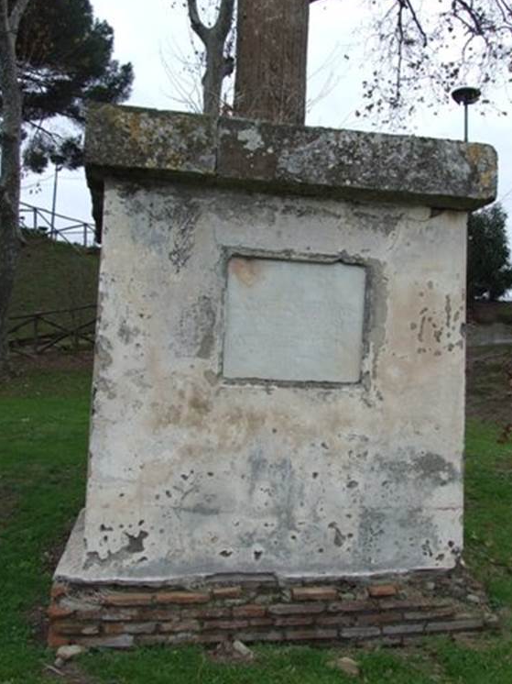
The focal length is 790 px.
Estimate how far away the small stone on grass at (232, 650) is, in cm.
330.1
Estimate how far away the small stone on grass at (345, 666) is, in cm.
323.6
